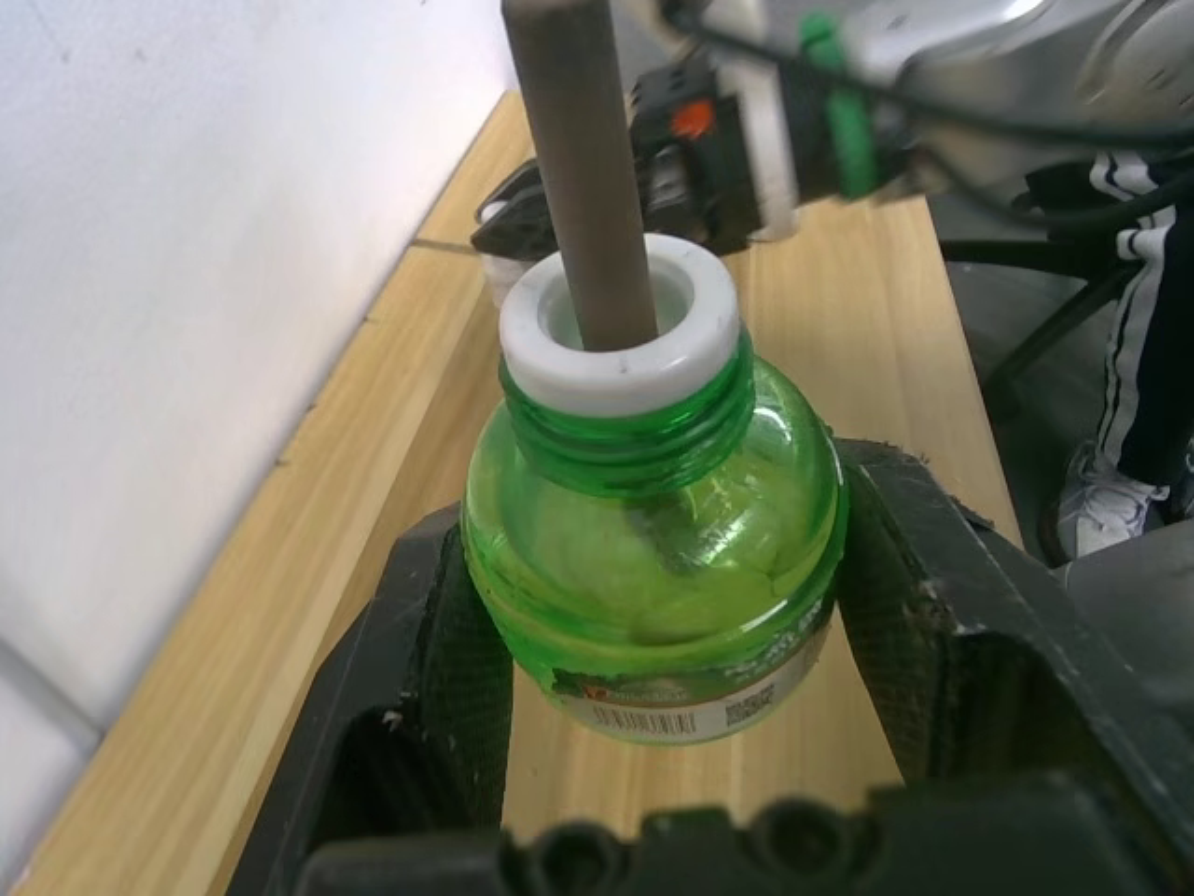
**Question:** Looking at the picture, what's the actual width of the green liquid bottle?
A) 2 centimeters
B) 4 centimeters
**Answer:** B

